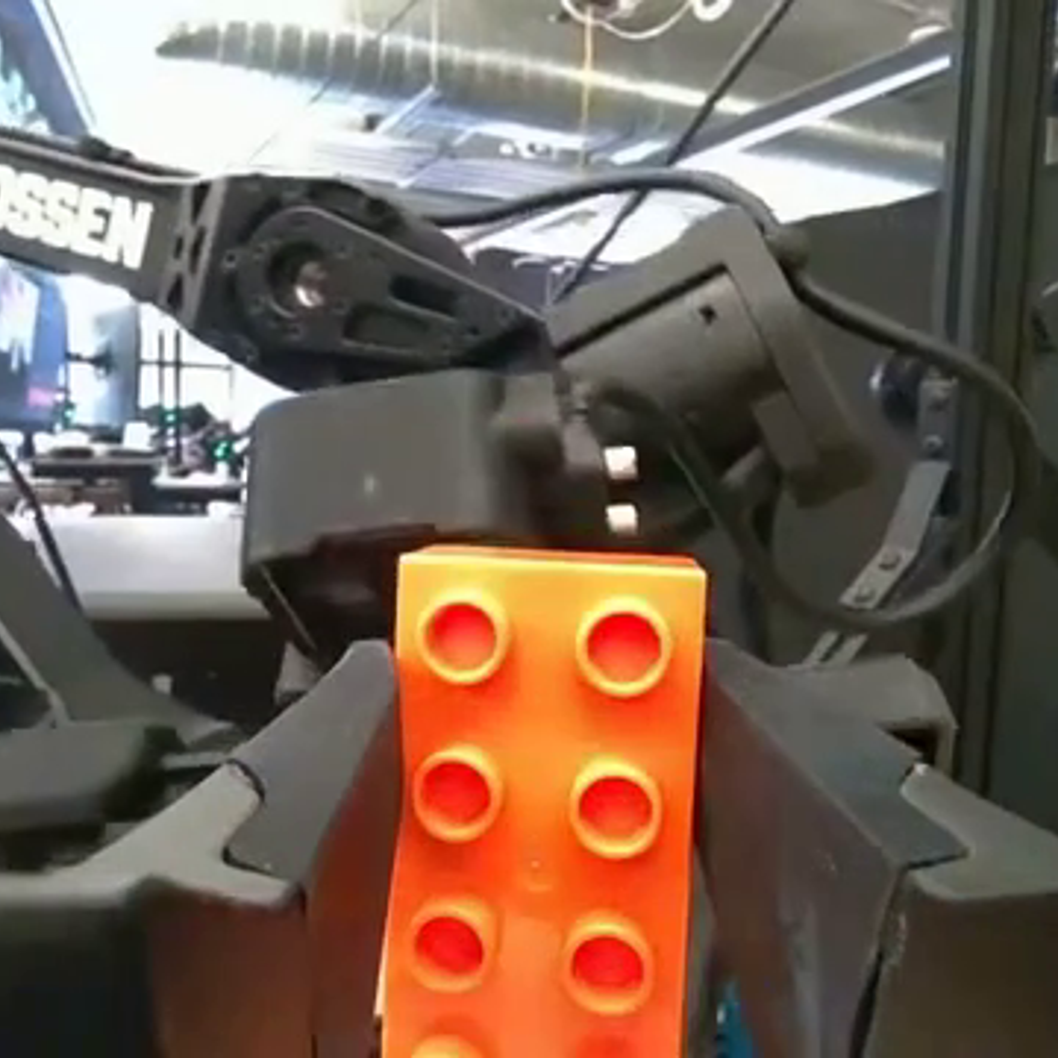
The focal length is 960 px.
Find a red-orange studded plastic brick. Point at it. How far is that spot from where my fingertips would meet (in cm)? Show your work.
Where the fingertips would meet: pixel (530, 705), depth ≈ 11.0 cm
Red-orange studded plastic brick: pixel (548, 636), depth ≈ 9.6 cm
Forward = object depth − fingertip depth = 9.6 − 11.0 = -1.4 cm
Right of the fingertips ≈ 0.1 cm
Down from the fingertips ≈ -0.9 cm
Distance = √(forward² + right² + down²) = √((-1.4)² + 0.1² + (-0.9)²) = 1.7 cm
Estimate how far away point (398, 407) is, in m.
0.164
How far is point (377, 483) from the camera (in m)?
0.162
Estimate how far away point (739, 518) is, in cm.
23.8
